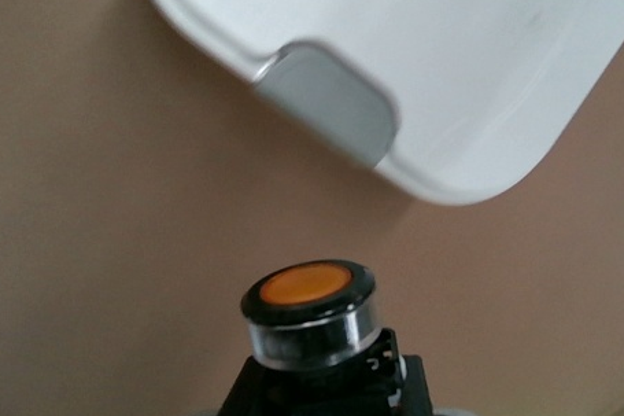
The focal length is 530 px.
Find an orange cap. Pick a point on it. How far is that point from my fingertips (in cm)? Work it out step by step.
Where the fingertips would meet: at (334, 385), depth ≈ 16.4 cm
Orange cap: at (310, 313), depth ≈ 12.9 cm
Forward = object depth - fingertip depth = 12.9 - 16.4 = -3.5 cm
Right of the fingertips ≈ -0.4 cm
Down from the fingertips ≈ -3.1 cm
Distance = sqrt(forward^2 + right^2 + down^2) = sqrt((-3.5)^2 + (-0.4)^2 + (-3.1)^2) = 4.7 cm
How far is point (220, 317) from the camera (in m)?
0.399
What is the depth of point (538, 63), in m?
0.268
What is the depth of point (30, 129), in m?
0.323
